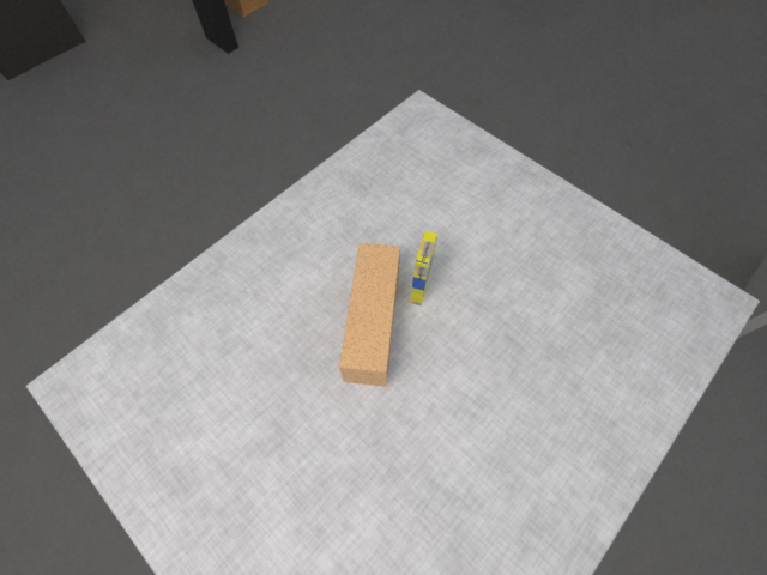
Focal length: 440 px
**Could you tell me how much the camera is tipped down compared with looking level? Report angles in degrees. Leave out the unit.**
63

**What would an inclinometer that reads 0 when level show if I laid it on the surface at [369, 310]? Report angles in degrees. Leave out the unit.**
0

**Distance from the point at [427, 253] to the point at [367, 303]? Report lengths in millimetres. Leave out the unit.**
100

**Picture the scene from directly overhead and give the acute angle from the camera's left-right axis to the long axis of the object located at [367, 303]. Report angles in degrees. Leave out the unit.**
84

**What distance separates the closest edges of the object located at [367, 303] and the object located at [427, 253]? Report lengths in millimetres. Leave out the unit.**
21

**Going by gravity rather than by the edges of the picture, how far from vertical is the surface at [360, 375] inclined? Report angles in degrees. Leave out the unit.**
0

